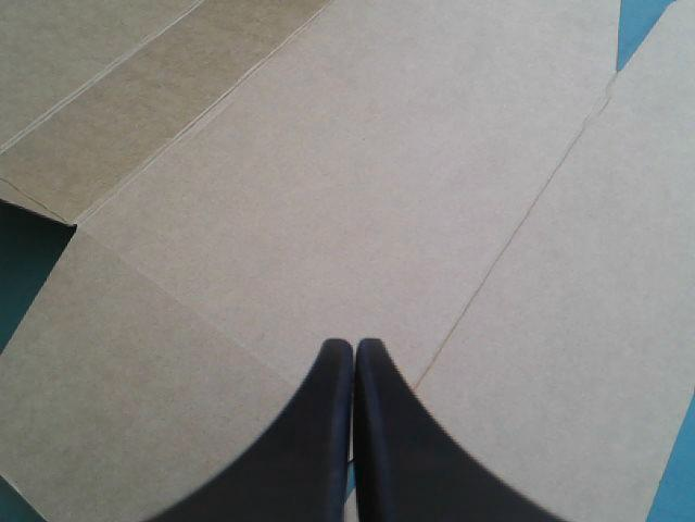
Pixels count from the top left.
**Question:** delta depth the surface at (685,120) vs the surface at (674,491)? Round it. Spell it out.
**Answer:** Ten centimetres.

**Question:** delta depth the surface at (86,61) vs the surface at (566,387)? Round it. Spell it out.
**Answer:** Twelve centimetres.

**Question:** Which is closest to the camera between the surface at (151,112) and the surface at (323,227)?
**Answer:** The surface at (323,227).

**Question:** Give me the depth of the surface at (341,176). Round it. Spell it out.
**Answer:** Thirty centimetres.

**Question:** What is the Euclidean distance between the surface at (674,491) and the surface at (566,387)? Round it. Spell it out.
**Answer:** Five centimetres.

